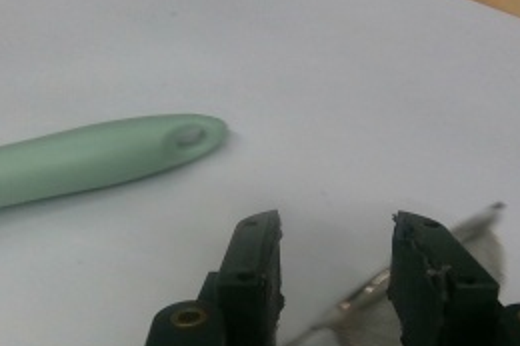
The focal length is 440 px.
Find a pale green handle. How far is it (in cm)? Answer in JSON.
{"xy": [107, 155], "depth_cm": 17.3}
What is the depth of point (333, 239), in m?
0.185
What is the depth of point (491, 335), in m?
0.076
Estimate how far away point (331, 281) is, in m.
0.177
